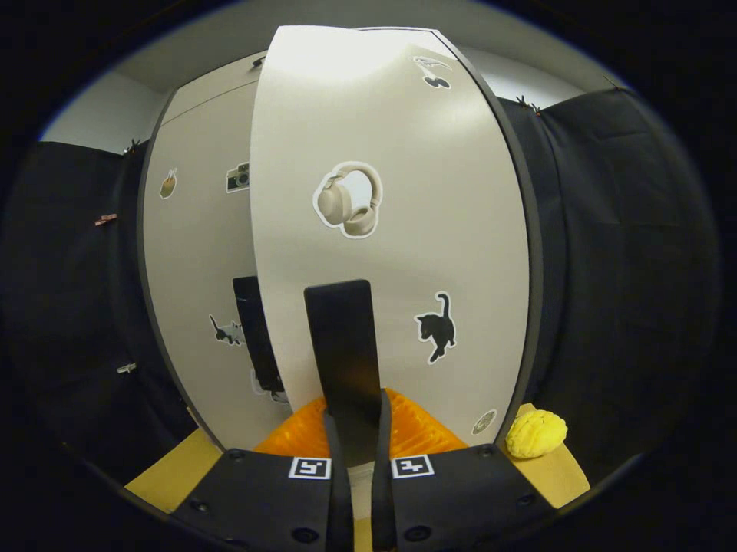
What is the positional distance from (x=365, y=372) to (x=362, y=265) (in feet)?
0.193

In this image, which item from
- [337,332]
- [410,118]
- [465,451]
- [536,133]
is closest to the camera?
[465,451]

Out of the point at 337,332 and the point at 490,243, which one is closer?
the point at 337,332

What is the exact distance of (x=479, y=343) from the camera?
15.3 cm

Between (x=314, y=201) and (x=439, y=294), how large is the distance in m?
0.088

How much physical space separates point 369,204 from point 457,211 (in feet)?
0.173

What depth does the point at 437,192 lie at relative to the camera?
0.425 ft

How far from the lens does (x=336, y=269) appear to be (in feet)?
0.388

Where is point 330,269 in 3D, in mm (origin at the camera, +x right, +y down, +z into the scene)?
(-18, -4, 117)

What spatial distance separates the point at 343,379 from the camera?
104 millimetres

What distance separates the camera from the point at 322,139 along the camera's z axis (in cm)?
11.2

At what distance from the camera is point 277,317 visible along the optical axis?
106 mm

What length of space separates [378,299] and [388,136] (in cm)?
10.8

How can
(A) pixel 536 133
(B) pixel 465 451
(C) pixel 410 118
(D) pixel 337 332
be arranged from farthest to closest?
(A) pixel 536 133
(C) pixel 410 118
(D) pixel 337 332
(B) pixel 465 451

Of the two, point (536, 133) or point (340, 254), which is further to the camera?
point (536, 133)

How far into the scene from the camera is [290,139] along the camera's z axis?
104 mm

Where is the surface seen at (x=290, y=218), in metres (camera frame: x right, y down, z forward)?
(-0.036, -0.031, 0.108)

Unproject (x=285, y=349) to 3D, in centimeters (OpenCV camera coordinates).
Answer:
(-4.0, 4.0, 10.8)

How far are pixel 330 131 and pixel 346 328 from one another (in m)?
0.118

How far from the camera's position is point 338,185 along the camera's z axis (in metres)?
0.116

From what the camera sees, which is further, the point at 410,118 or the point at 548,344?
the point at 548,344

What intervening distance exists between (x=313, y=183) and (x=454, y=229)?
8.2 cm

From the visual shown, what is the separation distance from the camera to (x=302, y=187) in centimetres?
10.9
